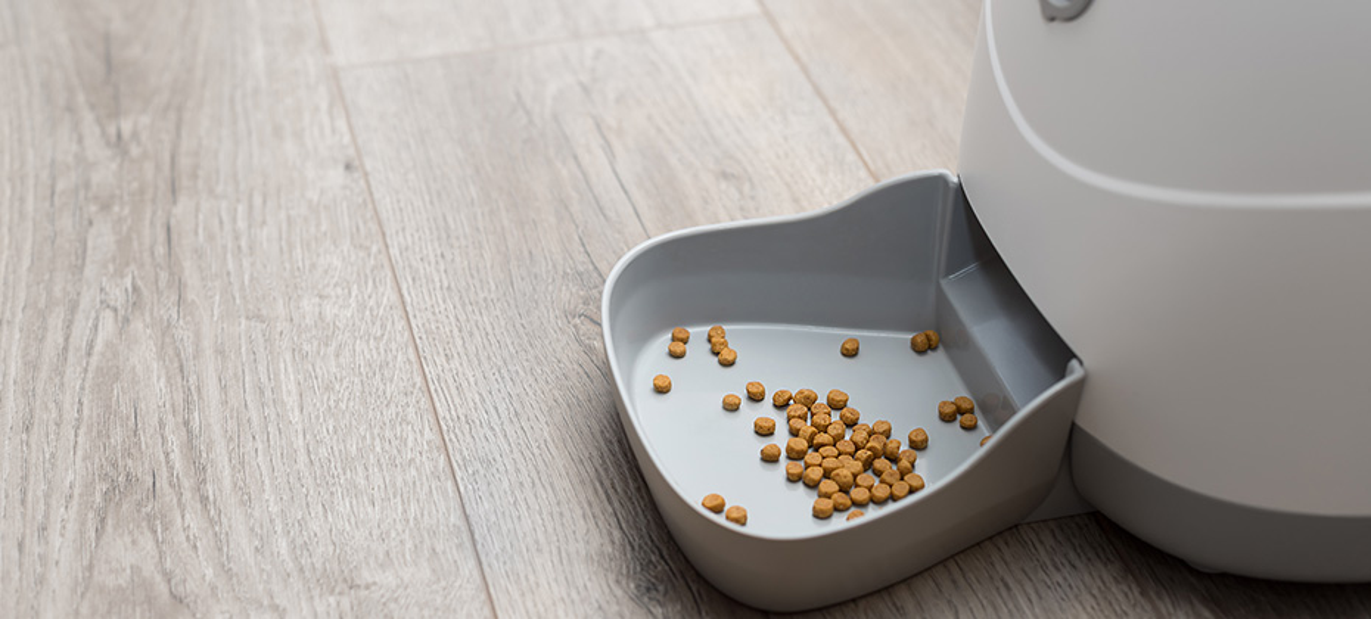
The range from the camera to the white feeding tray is 73.7 centimeters.
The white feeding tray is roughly 17.0 centimeters across.
